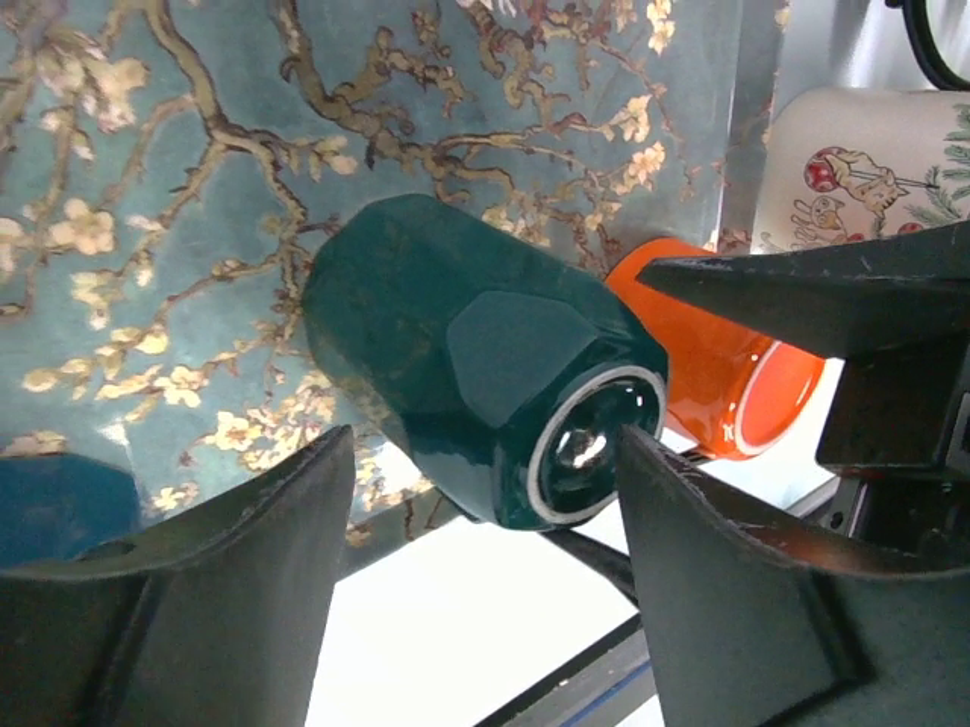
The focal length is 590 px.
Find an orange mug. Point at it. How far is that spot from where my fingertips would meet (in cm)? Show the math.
Where the fingertips would meet: at (482, 438), depth ≈ 14.9 cm
Orange mug: at (743, 385), depth ≈ 24.0 cm
Ahead = object depth − fingertip depth = 24.0 − 14.9 = 9.1 cm
Right of the fingertips ≈ 10.5 cm
Down from the fingertips ≈ -1.1 cm
Distance = √(ahead² + right² + down²) = √(9.1² + 10.5² + (-1.1)²) = 13.9 cm
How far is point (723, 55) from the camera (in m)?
0.28
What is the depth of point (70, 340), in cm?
17.7
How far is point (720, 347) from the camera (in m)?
0.24
